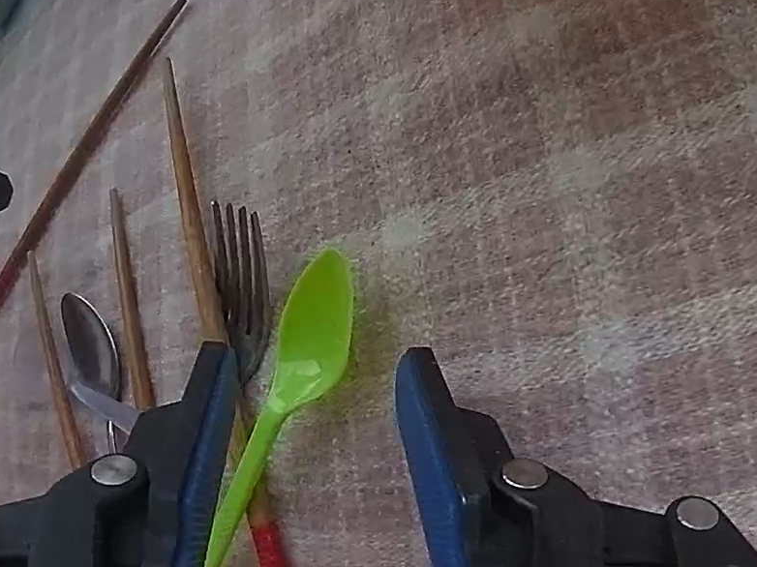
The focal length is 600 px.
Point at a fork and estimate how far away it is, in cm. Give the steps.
Position in the image: (238, 230)
Endpoints: (231, 205), (255, 374)
Size in pixels = sqrt((255 - 231)^2 + (374 - 205)^2) = 171 px
Physical size: about 5.1 cm
Distance from the camera = focal length * physical size / size in pixels = 600 * 5.1 / 171 = 17.9 cm
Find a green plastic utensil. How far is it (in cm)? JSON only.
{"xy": [318, 309], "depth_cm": 14.6}
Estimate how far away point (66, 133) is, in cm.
30.3
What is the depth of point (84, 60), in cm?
31.2
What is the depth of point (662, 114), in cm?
11.1
